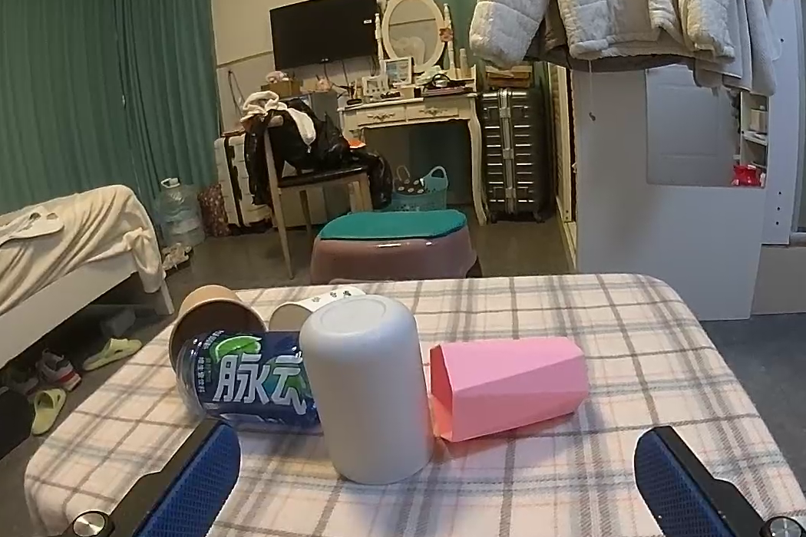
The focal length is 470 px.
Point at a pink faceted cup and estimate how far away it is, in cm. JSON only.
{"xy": [506, 387], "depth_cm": 28.0}
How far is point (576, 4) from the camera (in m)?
0.88
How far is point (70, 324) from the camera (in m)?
1.62
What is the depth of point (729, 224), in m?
1.23
